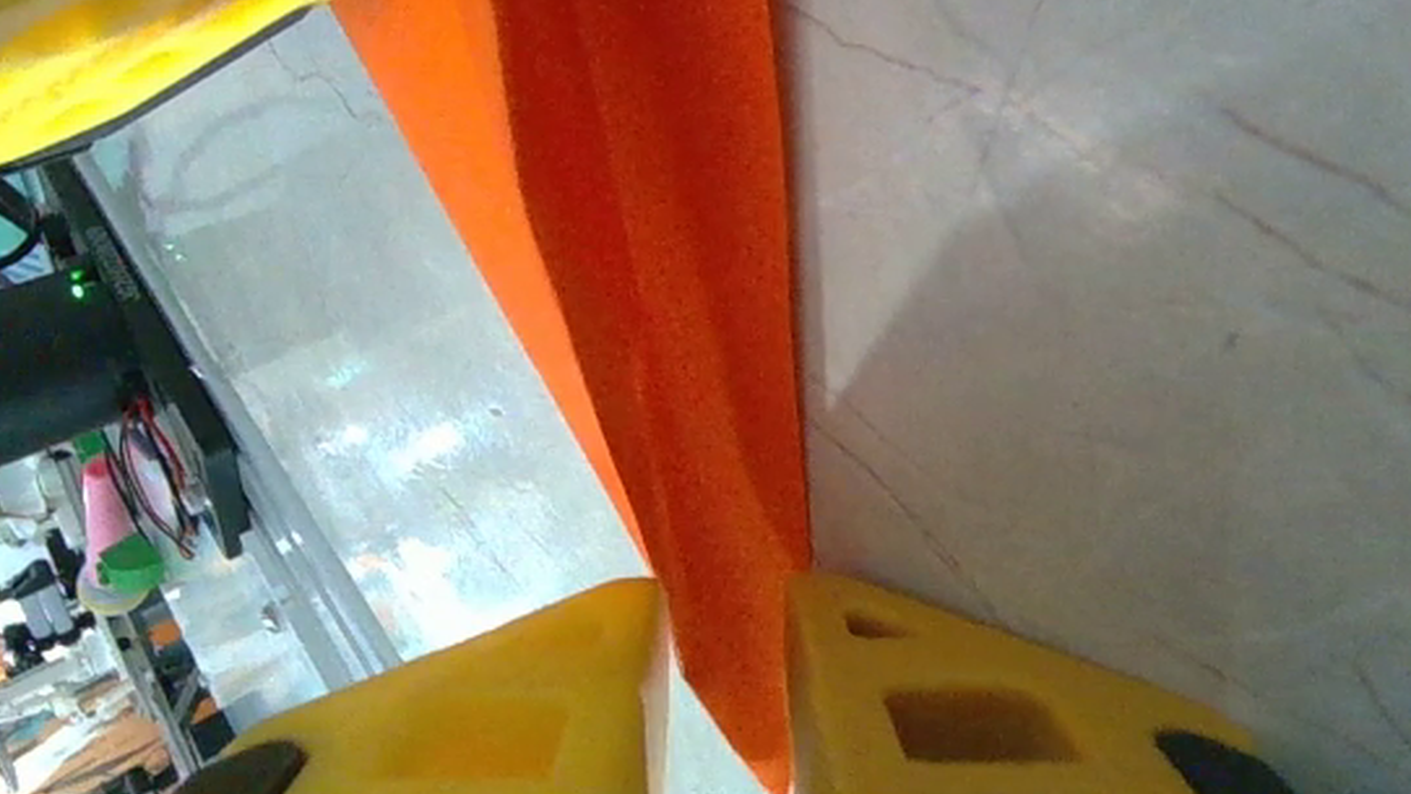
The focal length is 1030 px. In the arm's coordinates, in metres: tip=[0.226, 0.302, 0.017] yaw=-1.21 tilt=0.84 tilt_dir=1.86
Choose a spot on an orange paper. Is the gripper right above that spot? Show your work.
Orange paper: at (561, 35)
Spot straight below the gripper: (747, 619)
Error right in the image: about -0.017 m
Error up in the image: about 0.051 m
Image right, in the arm's axes = (cos(yaw), sin(yaw)) = (cos(-1.21), sin(-1.21)) = (0.353, -0.936)
Image up, in the arm's axes = (-sin(yaw), cos(yaw)) = (0.936, 0.353)
Move = error right * image right + error up * image up = -0.017 * (0.353, -0.936) + 0.051 * (0.936, 0.353) = (0.042, 0.034) m
Goal = tip + move = (0.226, 0.302) + (0.042, 0.034) = (0.268, 0.336) m
Distance to move = sqrt(0.042^2 + 0.034^2) = 0.054 m
Lined up (within 0.02 m)? 0.054 >= 0.02, so no
